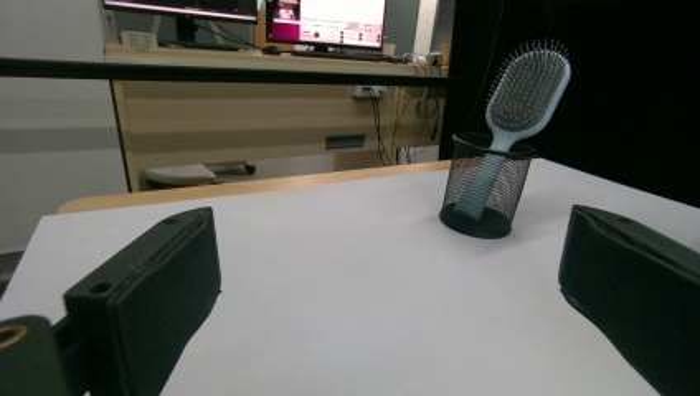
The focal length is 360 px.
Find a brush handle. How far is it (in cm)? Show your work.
Position in the image: (472, 202)
Edges: (467, 213), (492, 156)
Size in the image = sqrt((492 - 467)^2 + (213 - 156)^2) = 62 px
Actual size ≈ 6.7 cm
Depth = focal length * actual size / size in the image = 360 * 6.7 / 62 = 38.9 cm
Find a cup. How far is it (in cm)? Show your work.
Position in the image: (484, 223)
Edges: (474, 236), (493, 151)
Size in the image = sqrt((493 - 474)^2 + (236 - 151)^2) = 87 px
Actual size ≈ 9.5 cm
Depth = focal length * actual size / size in the image = 360 * 9.5 / 87 = 39.3 cm
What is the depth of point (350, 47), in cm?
184.9
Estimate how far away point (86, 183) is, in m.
1.223
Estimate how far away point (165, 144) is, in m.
1.336
